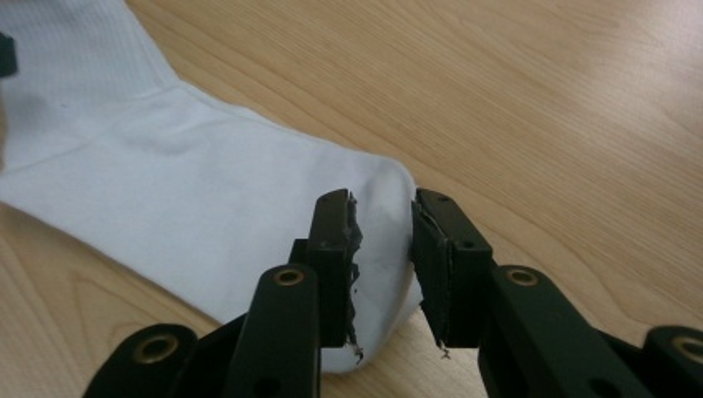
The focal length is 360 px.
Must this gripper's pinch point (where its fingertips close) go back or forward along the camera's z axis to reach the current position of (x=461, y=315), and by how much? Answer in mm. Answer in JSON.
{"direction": "back", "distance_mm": 35}

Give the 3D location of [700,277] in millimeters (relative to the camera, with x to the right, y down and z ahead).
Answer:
(135, 31, 139)

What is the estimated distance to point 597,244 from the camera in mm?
146

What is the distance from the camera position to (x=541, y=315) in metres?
0.060

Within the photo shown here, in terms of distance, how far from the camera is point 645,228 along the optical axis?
149 mm

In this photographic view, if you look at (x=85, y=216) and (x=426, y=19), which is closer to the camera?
(x=85, y=216)

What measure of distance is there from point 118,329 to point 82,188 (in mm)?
67

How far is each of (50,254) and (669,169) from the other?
0.272 m

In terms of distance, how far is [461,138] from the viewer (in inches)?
6.81

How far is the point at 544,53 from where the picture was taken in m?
0.200

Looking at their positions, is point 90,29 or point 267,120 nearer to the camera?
point 267,120

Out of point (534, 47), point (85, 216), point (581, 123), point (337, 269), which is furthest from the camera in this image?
point (534, 47)

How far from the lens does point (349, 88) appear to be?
0.624 ft

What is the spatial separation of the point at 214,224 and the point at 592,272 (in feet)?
0.500

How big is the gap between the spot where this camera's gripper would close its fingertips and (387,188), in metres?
0.039

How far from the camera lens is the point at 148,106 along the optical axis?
181mm

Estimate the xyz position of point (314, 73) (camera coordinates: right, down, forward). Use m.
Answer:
(-0.020, -0.068, 0.196)

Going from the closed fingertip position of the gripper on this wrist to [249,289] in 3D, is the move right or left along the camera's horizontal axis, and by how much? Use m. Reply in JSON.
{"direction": "left", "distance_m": 0.045}

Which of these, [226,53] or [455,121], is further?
[226,53]

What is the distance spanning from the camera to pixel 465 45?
0.204 m

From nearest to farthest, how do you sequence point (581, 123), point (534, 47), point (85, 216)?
point (85, 216) → point (581, 123) → point (534, 47)

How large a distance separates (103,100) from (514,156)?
0.676ft

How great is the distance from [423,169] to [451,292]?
9.6 centimetres

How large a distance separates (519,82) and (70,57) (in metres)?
0.244

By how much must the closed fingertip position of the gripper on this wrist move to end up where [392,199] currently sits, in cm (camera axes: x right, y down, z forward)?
(0.7, -0.6, 3.0)

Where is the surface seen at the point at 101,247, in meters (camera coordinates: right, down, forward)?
(-0.098, 0.019, 0.141)

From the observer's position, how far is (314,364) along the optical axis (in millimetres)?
50
